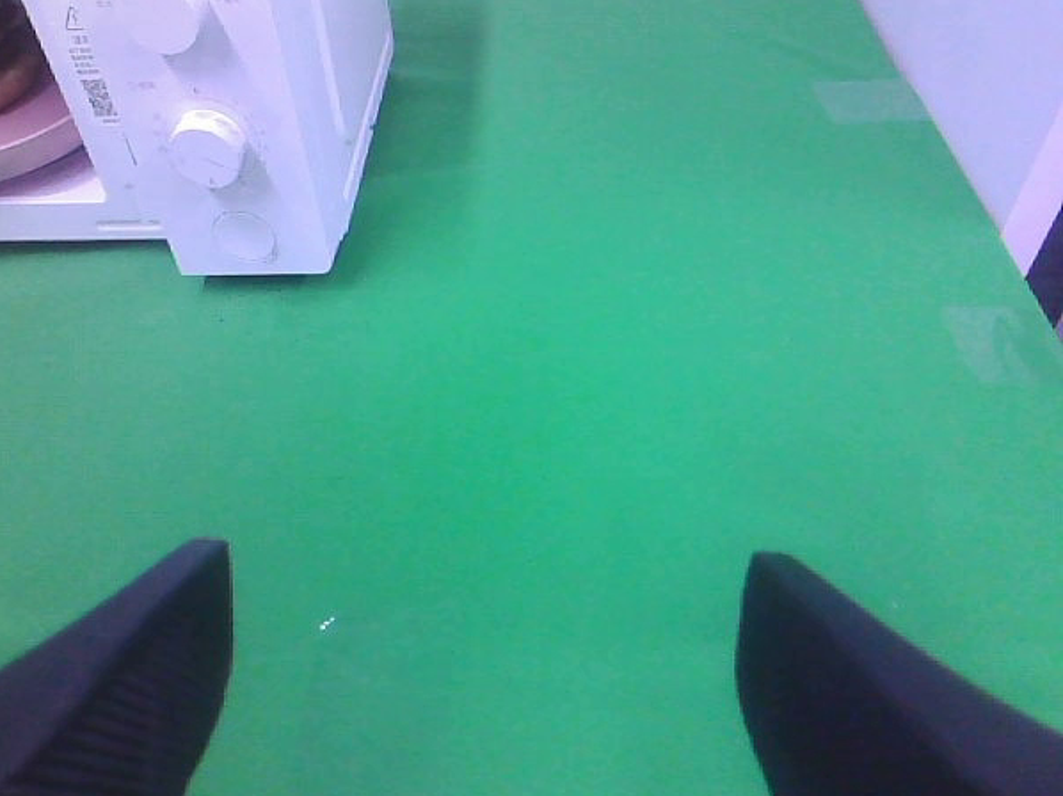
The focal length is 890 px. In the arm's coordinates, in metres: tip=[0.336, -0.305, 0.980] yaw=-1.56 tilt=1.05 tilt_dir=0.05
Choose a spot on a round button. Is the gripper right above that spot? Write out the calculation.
Round button: at (164, 16)
Spot straight below the gripper: below the picture
Offset right in the picture ≈ -0.150 m
Offset up in the picture ≈ 0.331 m
Picture right, in the arm's axes = (cos(yaw), sin(yaw)) = (cos(-1.56), sin(-1.56)) = (0.011, -1.000)
Picture up, in the arm's axes = (-sin(yaw), cos(yaw)) = (1.000, 0.011)
Move = offset right × picture right + offset up × picture up = -0.150 × (0.011, -1.000) + 0.331 × (1.000, 0.011) = (0.329, 0.154) m
New position = tip + move = (0.336, -0.305) + (0.329, 0.154) = (0.665, -0.151) m
Distance to move = √(0.329² + 0.154²) = 0.363 m
Lined up (within 0.02 m)? 0.363 ≥ 0.02, so no
